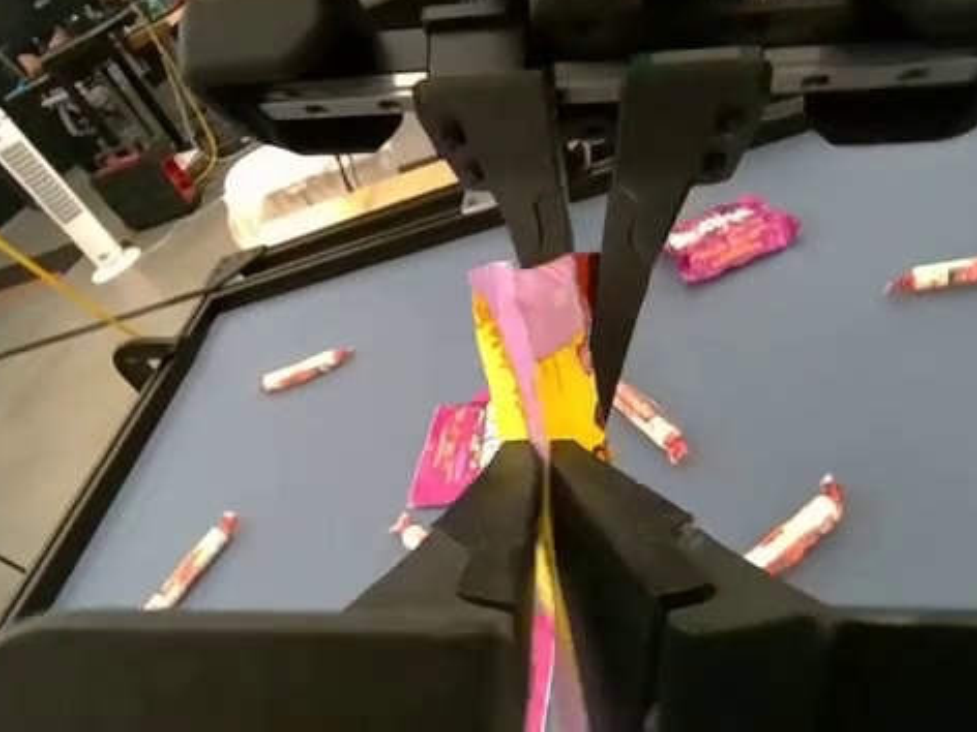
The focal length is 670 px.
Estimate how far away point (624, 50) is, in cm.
14.9
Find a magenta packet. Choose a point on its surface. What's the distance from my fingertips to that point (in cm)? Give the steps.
Where the fingertips would meet: pixel (539, 483), depth ≈ 11.0 cm
Magenta packet: pixel (742, 228), depth ≈ 44.1 cm
Ahead = object depth - fingertip depth = 44.1 - 11.0 = 33.1 cm
Right of the fingertips ≈ 16.5 cm
Down from the fingertips ≈ -11.0 cm
Distance = sqrt(ahead^2 + right^2 + down^2) = sqrt(33.1^2 + 16.5^2 + (-11.0)^2) = 38.6 cm
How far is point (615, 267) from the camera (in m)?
0.144
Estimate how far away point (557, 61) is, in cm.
15.5
